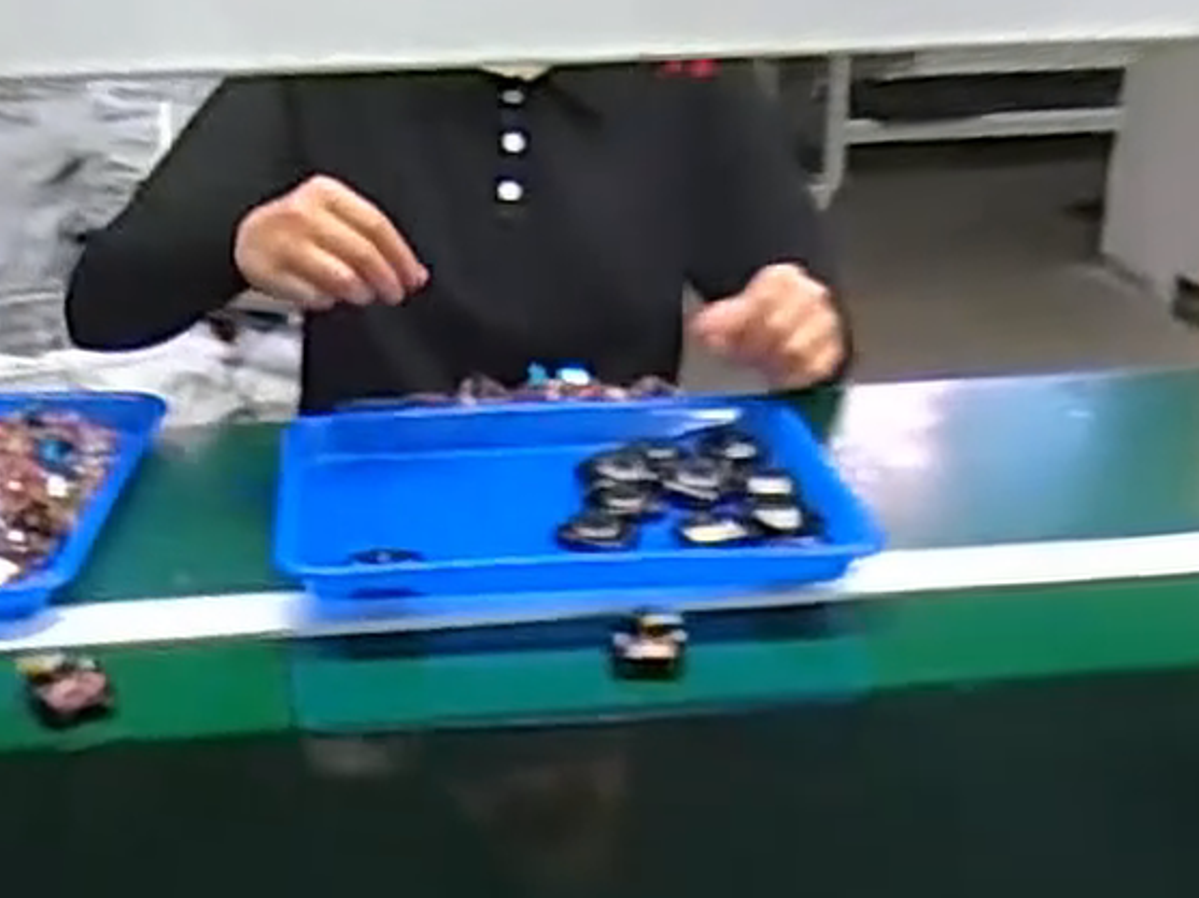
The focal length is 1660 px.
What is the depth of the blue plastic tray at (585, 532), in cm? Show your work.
Edge pixels: (273, 532), (870, 508)
True size ≈ 36.6 cm
Size in pixels = √((870 - 273)² + (532 - 508)²) = 597 px
Distance from the camera = focal length · true size / size in pixels = 1660 · 36.6 / 597 = 101.8 cm
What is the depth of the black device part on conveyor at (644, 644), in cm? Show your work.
Edge pixels: (610, 646), (686, 646)
True size ≈ 4.0 cm
Size in pixels = 686 - 610 = 76 px
Distance from the camera = focal length · true size / size in pixels = 1660 · 4.0 / 76 = 87.4 cm
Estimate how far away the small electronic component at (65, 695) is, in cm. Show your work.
Edge pixels: (24, 690), (113, 690)
True size ≈ 4.5 cm
Size in pixels = 113 - 24 = 89 px
Distance from the camera = focal length · true size / size in pixels = 1660 · 4.5 / 89 = 83.9 cm
